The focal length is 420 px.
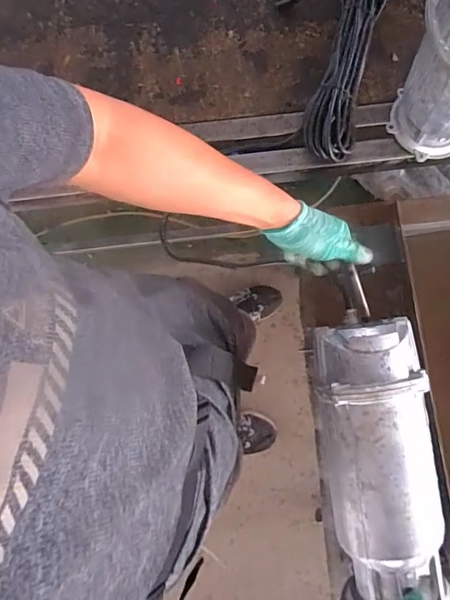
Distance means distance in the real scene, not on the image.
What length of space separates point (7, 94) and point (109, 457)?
24.1 centimetres

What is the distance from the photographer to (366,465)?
19.29 inches

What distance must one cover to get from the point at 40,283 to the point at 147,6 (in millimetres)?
673

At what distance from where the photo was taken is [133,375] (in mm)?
359

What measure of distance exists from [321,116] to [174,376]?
1.400 ft

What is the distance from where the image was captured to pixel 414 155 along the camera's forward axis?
59.1cm

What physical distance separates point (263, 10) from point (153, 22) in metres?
0.197

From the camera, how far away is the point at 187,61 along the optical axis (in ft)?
2.190

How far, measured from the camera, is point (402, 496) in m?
0.483

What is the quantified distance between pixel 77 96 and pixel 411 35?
586 millimetres

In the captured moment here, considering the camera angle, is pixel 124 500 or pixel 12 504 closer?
pixel 12 504

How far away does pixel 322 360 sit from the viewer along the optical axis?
0.525m

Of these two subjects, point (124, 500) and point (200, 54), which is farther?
point (200, 54)

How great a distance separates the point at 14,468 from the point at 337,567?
0.521 metres

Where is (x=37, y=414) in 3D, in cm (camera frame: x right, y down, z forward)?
(-8.6, 4.7, 24.5)

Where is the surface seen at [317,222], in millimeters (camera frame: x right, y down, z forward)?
(117, -102, 501)

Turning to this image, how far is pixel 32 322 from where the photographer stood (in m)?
0.248

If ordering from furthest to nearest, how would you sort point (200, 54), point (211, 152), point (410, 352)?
point (200, 54)
point (410, 352)
point (211, 152)

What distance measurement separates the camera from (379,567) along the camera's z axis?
49.9cm

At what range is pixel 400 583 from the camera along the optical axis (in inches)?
19.61

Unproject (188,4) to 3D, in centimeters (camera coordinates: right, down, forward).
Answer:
(-6.8, -53.9, 67.4)

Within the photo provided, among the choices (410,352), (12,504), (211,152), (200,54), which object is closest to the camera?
(12,504)
